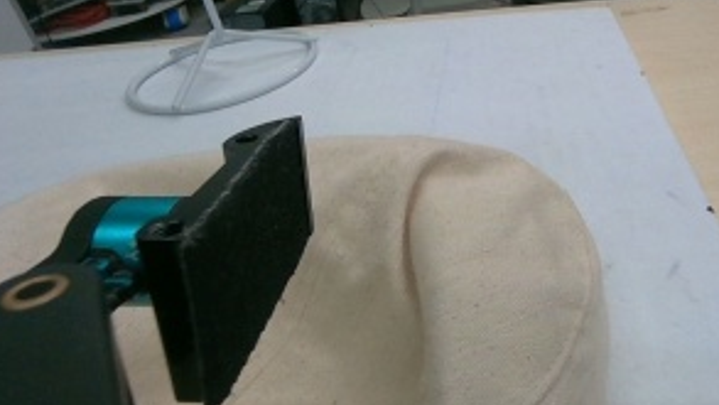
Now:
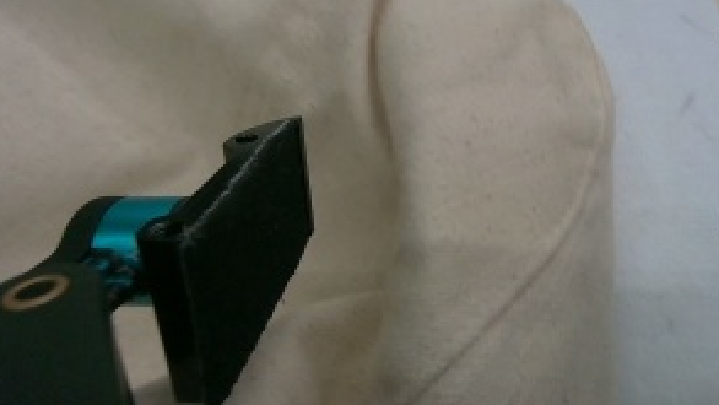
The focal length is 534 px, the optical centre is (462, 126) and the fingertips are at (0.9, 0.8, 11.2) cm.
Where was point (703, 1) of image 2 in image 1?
[685, 178]
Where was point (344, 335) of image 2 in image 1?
out of view
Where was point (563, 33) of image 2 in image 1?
[557, 213]
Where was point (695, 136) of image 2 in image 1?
[681, 298]
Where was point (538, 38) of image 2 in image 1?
[536, 219]
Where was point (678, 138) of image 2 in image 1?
[666, 300]
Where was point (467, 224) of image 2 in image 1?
[475, 368]
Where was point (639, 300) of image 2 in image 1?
out of view
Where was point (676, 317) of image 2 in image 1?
out of view
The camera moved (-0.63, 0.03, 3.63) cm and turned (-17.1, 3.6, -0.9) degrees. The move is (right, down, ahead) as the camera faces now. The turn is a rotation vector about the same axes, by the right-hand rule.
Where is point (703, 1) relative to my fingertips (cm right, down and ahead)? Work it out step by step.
Same point in image 1: (685, 178)
Lens distortion: small
Without the rotation = (685, 178) rotated by (17.1, -3.6, 0.9) degrees = (650, 21)
Shift in x = 650 − 703 = -53 px
Pixels from centre = 650 − 462 = 188 px
Depth = (focal length × move right − pixels from centre × move ahead) ÷ shift = (534 × (-0.63) − 188 × 3.63) ÷ (-53) = (-336.42 − 682.44) ÷ (-53) = -1018.86 ÷ (-53) = 19.2 cm
Right of the camera = (x − centre x) × depth ÷ focal length = (703 − 462) × 19.2 ÷ 534 = 8.7 cm
Down from the camera = (y − centre y) × depth ÷ focal length = (1 − 126) × 19.2 ÷ 534 = -4.5 cm
From the fingertips = (right, down, depth) − fingertips = (8.7, -4.5, 19.2) − (0.9, 0.8, 11.2) = (7.8, -5.3, 8.0) cm
Would the fingertips close on that exact spot? no
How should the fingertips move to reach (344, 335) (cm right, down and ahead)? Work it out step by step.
Same point in image 1: out of view, so can't triangulate
Estimated depth ≈ 12.0 cm
Right of the camera = (x − centre x) × depth ÷ focal length = (344 − 462) × 12.0 ÷ 534 = -2.7 cm
Down from the camera = (y − centre y) × depth ÷ focal length = (335 − 126) × 12.0 ÷ 534 = 4.7 cm
From the fingertips = (right, down, depth) − fingertips = (-2.7, 4.7, 12.0) − (0.9, 0.8, 11.2) = (-3.6, 3.9, 0.8) cm
Would the fingertips close on that exact spot? no
